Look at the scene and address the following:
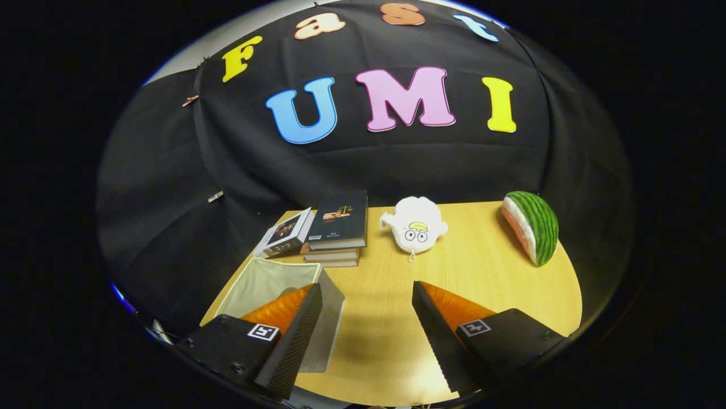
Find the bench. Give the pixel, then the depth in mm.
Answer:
(391, 284), 452 mm

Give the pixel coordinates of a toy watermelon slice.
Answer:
[533, 226]

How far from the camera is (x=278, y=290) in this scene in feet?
1.31

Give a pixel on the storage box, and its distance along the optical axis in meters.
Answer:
[266,281], 0.382 meters

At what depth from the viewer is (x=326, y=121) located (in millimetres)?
679

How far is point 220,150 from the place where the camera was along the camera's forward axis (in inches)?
30.36

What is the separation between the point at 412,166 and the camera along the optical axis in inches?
29.55

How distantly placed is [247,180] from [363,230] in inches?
32.77

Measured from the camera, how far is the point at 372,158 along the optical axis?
755 mm

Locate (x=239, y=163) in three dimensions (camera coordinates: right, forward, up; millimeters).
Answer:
(-714, 823, 305)

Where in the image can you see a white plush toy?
(417,224)

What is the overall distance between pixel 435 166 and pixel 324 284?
0.67 m

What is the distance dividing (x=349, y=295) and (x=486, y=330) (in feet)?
1.44

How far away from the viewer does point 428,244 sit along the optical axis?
489mm

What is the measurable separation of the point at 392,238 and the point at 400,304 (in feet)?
0.88

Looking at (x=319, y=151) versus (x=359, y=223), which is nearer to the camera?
(x=359, y=223)

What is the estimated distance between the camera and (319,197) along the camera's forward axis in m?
0.90

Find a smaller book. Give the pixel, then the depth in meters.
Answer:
(285, 233), 0.585 meters

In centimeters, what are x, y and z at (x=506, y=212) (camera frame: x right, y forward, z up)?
(45.4, 49.2, -0.3)

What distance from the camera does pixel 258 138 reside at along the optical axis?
739 mm

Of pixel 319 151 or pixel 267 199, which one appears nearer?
pixel 319 151

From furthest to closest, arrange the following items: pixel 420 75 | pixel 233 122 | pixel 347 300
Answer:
1. pixel 233 122
2. pixel 420 75
3. pixel 347 300
